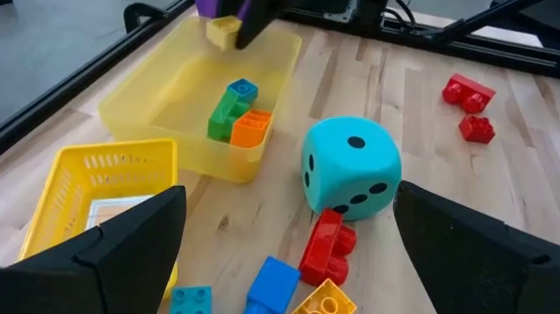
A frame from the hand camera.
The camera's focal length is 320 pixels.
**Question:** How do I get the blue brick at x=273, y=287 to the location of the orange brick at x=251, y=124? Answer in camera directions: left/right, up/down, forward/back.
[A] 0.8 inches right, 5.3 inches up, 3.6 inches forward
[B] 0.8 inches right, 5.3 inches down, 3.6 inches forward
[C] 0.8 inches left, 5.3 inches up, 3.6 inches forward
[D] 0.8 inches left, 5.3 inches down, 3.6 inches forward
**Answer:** C

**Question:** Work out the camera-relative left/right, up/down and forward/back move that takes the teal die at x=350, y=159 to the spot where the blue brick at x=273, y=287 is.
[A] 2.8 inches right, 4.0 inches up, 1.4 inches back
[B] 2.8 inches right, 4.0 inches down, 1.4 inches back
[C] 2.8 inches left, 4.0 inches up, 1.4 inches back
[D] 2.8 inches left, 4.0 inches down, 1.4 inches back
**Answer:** D

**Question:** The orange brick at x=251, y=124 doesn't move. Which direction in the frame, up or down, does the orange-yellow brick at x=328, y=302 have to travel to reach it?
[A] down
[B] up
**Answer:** B

